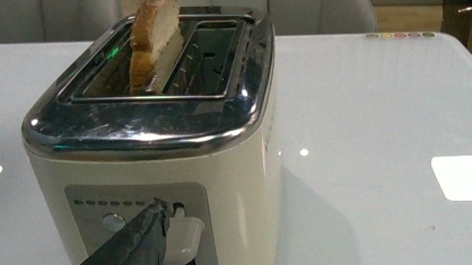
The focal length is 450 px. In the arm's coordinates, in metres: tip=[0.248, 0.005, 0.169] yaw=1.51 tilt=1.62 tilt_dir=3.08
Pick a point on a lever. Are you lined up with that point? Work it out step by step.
Lever: at (183, 237)
Spot straight below the gripper: below the image
Offset right in the image ~ -0.075 m
Offset up in the image ~ 0.110 m
Image right, in the arm's axes = (cos(yaw), sin(yaw)) = (cos(1.51), sin(1.51)) = (0.061, 0.998)
Image up, in the arm's axes = (-sin(yaw), cos(yaw)) = (-0.998, 0.061)
Move = offset right * image right + offset up * image up = -0.075 * (0.061, 0.998) + 0.110 * (-0.998, 0.061) = (-0.114, -0.068) m
Goal = tip + move = (0.248, 0.005) + (-0.114, -0.068) = (0.134, -0.063) m
Distance to move = sqrt((-0.114)**2 + (-0.068)**2) = 0.133 m
Lined up (within 0.02 m)? 0.133 >= 0.02, so no
